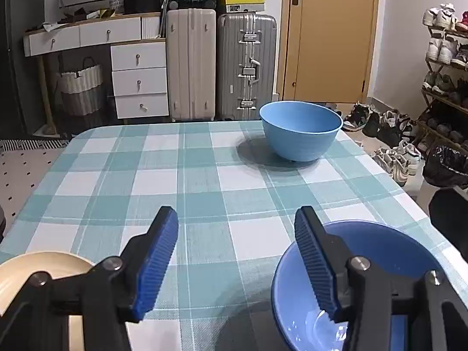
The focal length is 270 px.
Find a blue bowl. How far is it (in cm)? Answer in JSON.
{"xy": [309, 123], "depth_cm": 57.8}
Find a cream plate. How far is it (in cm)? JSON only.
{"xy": [27, 262], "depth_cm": 21.9}
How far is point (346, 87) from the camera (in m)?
2.319
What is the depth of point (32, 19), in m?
1.378
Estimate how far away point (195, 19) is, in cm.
140.3
